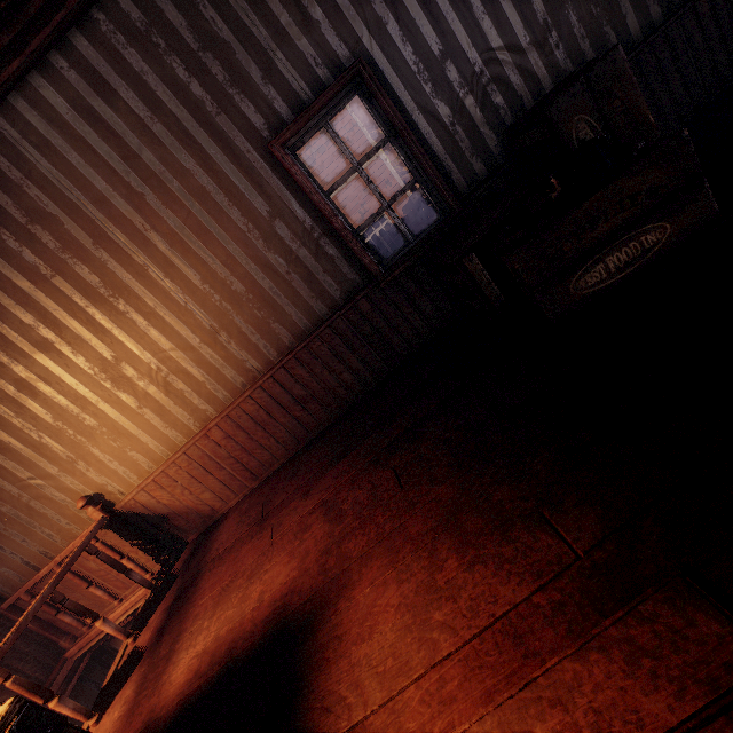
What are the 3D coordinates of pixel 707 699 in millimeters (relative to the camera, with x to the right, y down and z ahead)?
(848, 828, 912)

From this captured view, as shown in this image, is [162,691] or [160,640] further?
[160,640]

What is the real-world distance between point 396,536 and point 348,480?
85 cm

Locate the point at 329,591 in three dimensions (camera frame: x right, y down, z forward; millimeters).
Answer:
(-213, 1290, 2102)

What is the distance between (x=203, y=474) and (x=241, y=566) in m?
1.28

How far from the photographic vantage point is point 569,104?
8.40ft

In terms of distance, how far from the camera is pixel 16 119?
9.36ft

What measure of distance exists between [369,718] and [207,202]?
3612 mm

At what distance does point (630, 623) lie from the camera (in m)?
1.11

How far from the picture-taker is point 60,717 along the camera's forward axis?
1.68 m

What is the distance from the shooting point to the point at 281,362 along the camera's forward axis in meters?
3.68

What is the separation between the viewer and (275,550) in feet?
9.23

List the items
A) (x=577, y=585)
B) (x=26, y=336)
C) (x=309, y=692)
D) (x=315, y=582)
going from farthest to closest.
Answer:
1. (x=26, y=336)
2. (x=315, y=582)
3. (x=309, y=692)
4. (x=577, y=585)

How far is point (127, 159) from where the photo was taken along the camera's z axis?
9.95ft

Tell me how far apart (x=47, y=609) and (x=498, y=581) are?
5.13 m

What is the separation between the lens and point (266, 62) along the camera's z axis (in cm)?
297

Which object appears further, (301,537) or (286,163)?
(286,163)

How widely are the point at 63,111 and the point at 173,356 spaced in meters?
2.09

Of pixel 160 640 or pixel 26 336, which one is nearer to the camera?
pixel 160 640

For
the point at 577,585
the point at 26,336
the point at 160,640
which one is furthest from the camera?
the point at 26,336

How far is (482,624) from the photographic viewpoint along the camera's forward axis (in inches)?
55.8

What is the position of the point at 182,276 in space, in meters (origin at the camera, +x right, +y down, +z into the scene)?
(-1.68, -0.82, 3.35)

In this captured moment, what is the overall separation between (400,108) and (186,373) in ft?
10.3
